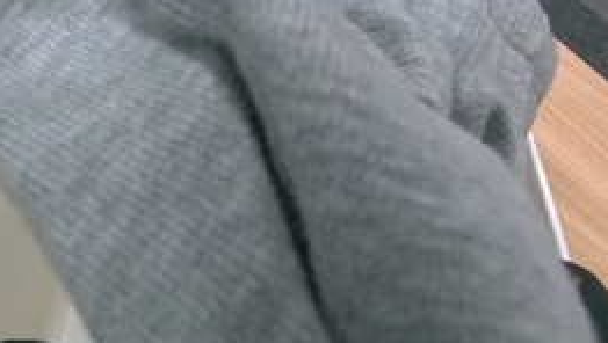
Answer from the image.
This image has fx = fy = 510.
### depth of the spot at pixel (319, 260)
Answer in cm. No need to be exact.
6cm

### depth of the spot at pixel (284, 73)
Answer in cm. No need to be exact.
6cm

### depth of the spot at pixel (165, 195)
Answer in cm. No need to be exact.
6cm

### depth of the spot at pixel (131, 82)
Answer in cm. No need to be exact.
7cm

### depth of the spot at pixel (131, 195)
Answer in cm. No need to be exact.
6cm

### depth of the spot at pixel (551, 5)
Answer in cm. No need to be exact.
128cm

